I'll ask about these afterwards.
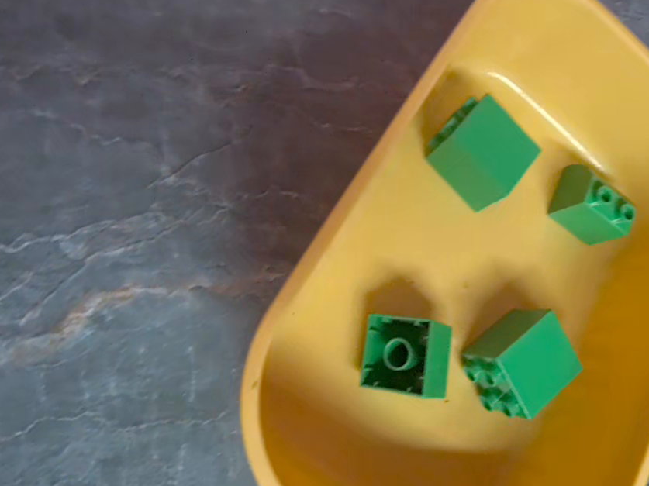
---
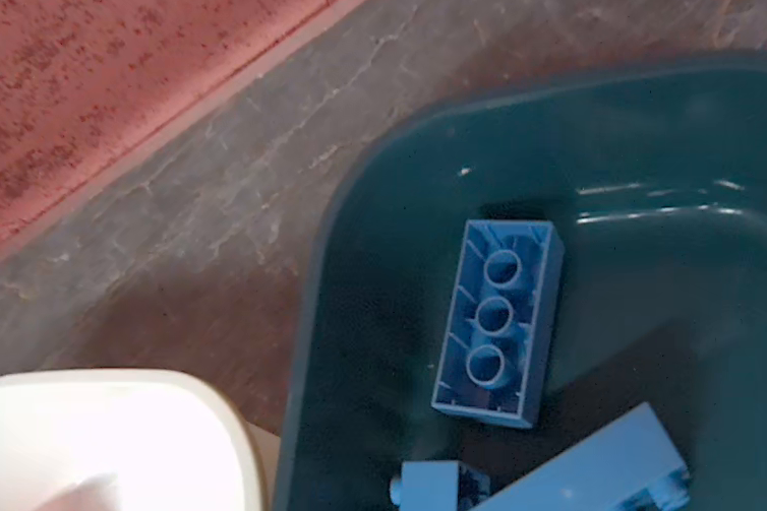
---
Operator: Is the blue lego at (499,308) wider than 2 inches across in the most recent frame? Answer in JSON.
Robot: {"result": false}
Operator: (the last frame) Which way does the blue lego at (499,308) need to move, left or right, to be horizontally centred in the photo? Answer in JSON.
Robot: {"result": "left"}
